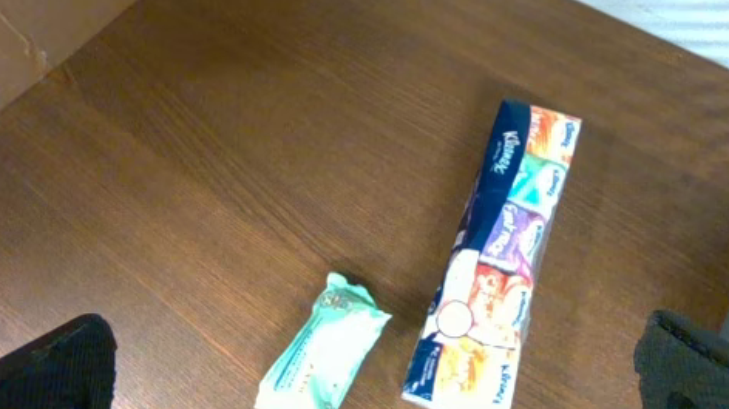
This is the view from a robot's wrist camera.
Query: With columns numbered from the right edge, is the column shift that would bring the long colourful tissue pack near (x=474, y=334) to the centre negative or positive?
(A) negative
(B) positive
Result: B
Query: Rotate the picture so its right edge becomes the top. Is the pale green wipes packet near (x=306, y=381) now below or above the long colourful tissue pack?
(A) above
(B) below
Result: B
